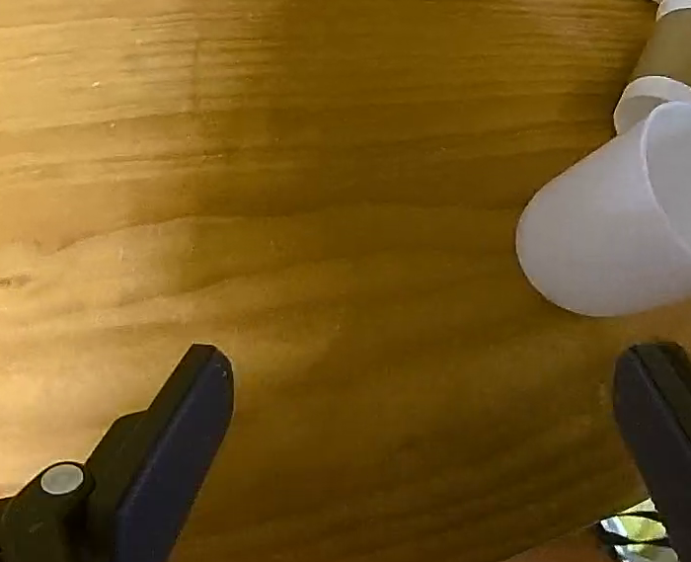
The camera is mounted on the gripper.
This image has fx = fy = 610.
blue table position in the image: Blue table not found.
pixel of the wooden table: column 22, row 147
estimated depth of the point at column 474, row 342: 23 cm.
